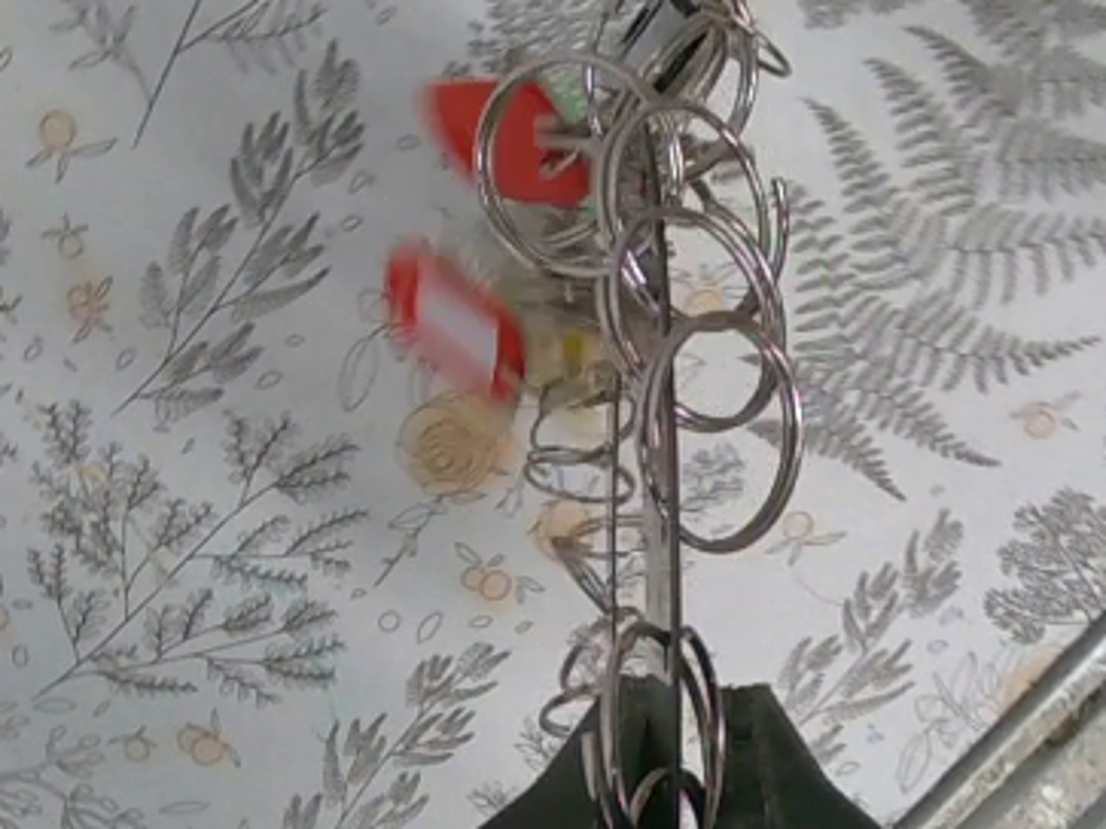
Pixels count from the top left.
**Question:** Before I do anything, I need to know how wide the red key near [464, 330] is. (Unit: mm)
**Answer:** 24

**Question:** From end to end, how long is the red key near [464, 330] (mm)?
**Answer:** 44

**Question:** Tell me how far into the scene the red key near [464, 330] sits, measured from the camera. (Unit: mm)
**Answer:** 312

